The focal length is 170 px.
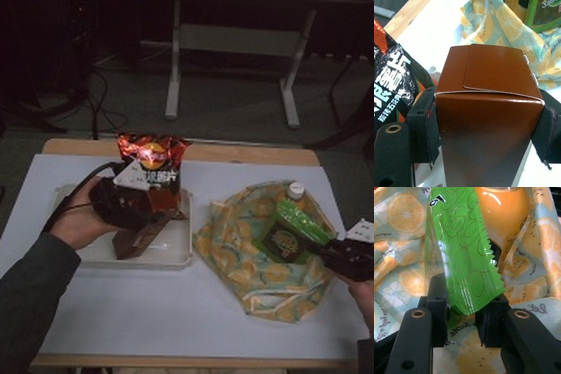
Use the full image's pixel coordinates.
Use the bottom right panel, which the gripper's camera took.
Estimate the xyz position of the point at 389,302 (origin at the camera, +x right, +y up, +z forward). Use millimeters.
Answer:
(-97, -28, 199)

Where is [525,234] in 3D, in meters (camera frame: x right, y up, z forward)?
(0.050, 0.041, 0.158)

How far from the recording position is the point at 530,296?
0.456 feet

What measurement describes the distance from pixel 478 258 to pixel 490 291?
16mm

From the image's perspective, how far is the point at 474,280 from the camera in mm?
82

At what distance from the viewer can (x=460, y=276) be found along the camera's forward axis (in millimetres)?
88

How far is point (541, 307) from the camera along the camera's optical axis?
0.283ft

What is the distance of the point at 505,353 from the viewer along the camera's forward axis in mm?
78

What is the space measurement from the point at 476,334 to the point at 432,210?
0.257 feet

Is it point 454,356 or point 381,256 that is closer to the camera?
point 454,356

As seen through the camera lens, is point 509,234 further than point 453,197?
Yes

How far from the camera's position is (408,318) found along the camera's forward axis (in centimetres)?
6.7

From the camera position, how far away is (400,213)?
205 mm

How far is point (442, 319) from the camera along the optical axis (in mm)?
78

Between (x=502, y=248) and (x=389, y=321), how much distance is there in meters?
0.114

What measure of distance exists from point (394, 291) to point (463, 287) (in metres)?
0.154

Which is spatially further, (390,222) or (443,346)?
(390,222)
